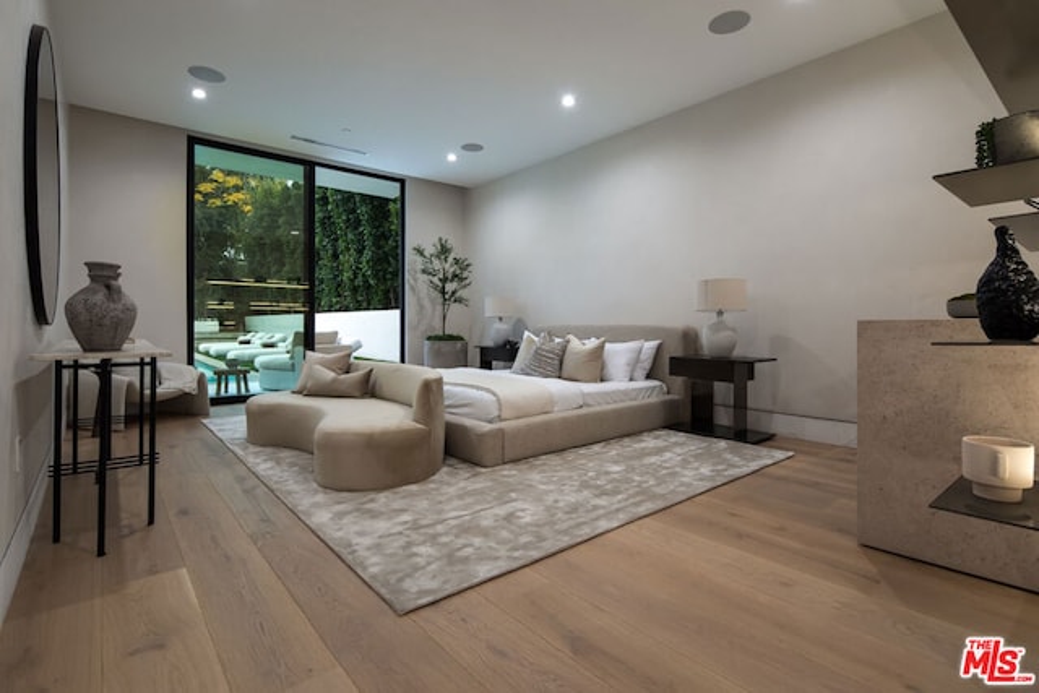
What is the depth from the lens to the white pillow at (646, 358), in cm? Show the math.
Opposite edges: (653, 340), (637, 381)
Physical size parallel to the image plane: about 42.2 cm
Apparent size = sqrt((653 - 637)^2 + (381 - 340)^2) = 44 px
Focal length: about 500 px
Depth = focal length * physical size / apparent size = 500 * 42.2 / 44 = 479.5 cm
